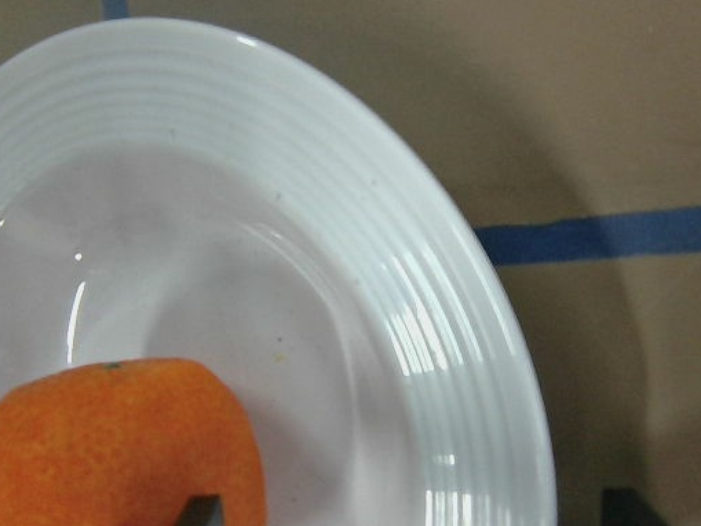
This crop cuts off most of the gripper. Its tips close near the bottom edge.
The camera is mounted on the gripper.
How should I move — left/right, up/down — so the gripper aims at the plate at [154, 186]?
Answer: left 2.6 inches, then up 3.2 inches
What's the left-right and up-down distance between where the gripper is pointing and the orange?
Answer: left 2.7 inches, then up 0.9 inches
Does the TCP fall short of the plate after 2 inches along its heading?
Answer: no
